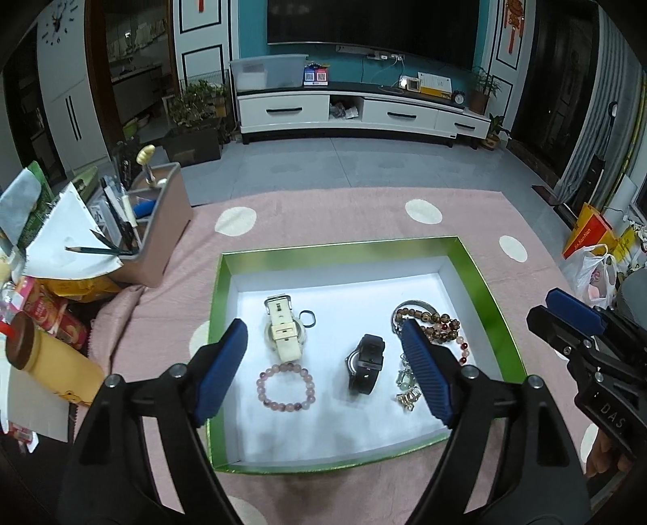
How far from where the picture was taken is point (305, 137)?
164.8 cm

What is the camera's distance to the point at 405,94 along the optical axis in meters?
1.45

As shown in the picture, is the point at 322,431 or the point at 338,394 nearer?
the point at 322,431

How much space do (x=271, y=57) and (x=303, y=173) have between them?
2.637 ft

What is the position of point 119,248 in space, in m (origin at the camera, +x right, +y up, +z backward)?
(-0.273, 0.011, -0.250)

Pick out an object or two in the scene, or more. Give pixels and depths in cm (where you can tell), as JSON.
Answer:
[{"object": "pink-brown desk organiser", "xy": [170, 242], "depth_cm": 32.3}, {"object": "yellow bottle", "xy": [61, 360]}, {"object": "white floor", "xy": [297, 165], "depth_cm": 138.6}]

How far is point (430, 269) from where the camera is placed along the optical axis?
312 millimetres

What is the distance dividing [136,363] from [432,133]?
6.939 ft

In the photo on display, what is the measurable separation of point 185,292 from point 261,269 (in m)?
0.12

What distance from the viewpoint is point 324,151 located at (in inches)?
59.79

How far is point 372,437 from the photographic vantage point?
18.8cm

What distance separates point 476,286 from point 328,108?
1.59m

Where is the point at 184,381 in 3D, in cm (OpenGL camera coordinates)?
(-4.4, -4.0, -6.2)

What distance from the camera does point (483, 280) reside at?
22.7cm

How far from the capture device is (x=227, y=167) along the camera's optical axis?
1.36 meters

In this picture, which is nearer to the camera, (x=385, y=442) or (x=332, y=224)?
(x=385, y=442)

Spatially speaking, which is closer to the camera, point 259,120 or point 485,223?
point 485,223

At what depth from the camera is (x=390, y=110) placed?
1.50 metres
